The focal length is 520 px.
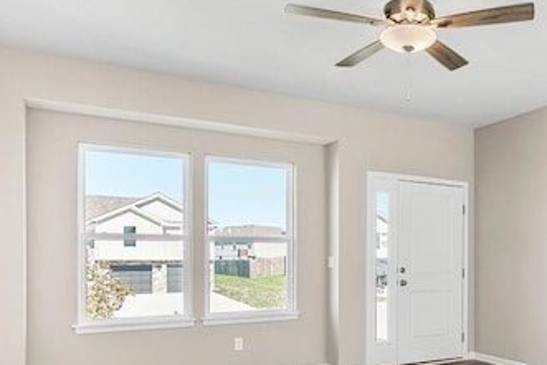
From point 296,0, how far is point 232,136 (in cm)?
220

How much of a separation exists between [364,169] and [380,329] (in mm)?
1729

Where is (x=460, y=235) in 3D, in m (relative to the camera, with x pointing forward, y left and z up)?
(5.87, -2.20, -0.62)

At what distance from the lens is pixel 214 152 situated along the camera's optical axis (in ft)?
17.3

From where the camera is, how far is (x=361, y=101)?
17.3 ft

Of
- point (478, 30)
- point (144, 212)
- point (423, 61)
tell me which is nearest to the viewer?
point (478, 30)

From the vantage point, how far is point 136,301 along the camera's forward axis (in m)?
4.92

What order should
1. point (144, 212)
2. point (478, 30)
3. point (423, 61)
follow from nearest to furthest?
1. point (478, 30)
2. point (423, 61)
3. point (144, 212)

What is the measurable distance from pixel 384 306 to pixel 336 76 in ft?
8.14

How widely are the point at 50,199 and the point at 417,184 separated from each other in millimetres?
3548

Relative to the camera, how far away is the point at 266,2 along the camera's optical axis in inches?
133

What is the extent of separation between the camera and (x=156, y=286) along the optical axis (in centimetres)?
499

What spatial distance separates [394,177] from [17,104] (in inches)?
136

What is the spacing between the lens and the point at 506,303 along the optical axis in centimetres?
537

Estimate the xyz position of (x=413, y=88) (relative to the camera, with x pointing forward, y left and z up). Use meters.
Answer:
(4.77, -1.31, 0.87)

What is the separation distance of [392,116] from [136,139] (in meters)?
2.60

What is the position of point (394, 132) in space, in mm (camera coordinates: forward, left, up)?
(5679, -1337, 547)

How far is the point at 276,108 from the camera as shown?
522 cm

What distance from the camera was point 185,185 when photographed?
517 centimetres

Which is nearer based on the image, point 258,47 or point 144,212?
point 258,47

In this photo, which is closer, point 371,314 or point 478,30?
point 478,30

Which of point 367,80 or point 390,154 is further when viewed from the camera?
point 390,154

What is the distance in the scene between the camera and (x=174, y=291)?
5.04 m
